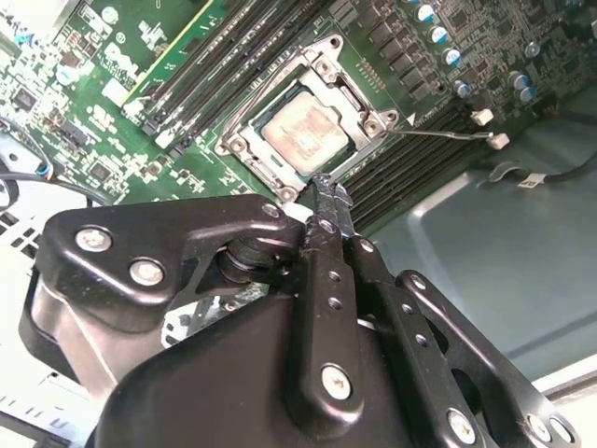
| farther of point (400, 313) and point (187, 84) | Point (187, 84) |
| est. distance point (310, 133) to point (365, 174) | 48 mm |
| point (166, 213) z-depth | 88 mm |
| depth to point (515, 23) | 201 mm |
| camera-to-point (365, 174) distance | 247 mm |
